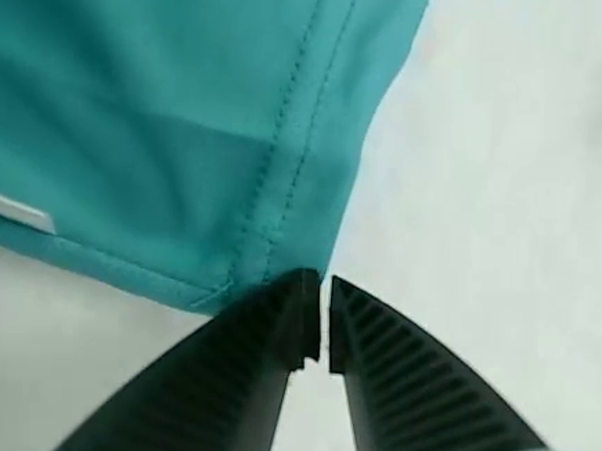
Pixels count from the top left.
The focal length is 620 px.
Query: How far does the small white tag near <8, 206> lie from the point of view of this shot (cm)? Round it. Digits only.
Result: 14
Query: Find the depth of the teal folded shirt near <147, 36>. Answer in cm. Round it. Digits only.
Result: 13
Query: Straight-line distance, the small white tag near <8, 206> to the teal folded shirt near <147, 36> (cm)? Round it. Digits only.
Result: 5
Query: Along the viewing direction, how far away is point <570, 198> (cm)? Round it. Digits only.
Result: 14
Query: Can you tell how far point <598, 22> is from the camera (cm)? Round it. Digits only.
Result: 14
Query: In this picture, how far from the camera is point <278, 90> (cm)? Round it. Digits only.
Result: 13
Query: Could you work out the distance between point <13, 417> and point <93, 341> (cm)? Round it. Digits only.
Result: 3
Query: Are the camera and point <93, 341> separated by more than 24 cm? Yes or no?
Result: no
